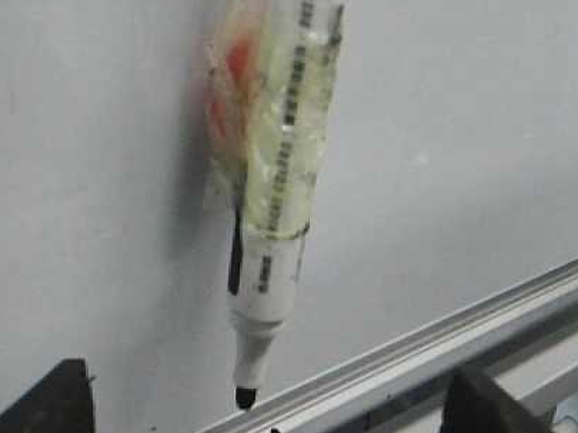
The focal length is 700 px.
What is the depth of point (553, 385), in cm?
29.5
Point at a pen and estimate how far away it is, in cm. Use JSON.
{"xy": [284, 142], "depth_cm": 13.2}
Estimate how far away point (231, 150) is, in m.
0.140
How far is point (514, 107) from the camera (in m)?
0.205
